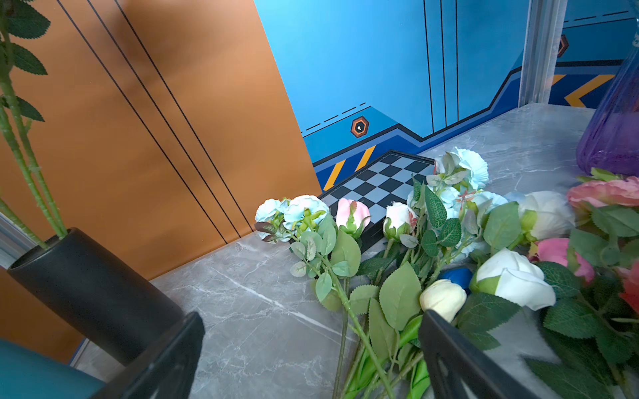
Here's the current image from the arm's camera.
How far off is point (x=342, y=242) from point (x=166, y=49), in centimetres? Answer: ~42.5 cm
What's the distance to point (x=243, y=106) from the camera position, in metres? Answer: ~0.452 m
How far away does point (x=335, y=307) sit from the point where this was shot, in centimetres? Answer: ~26.8 cm
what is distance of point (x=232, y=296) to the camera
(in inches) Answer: ~15.8 in
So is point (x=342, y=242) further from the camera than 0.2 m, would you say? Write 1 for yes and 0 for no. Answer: 1
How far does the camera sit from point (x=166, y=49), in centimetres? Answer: ~38.7 cm
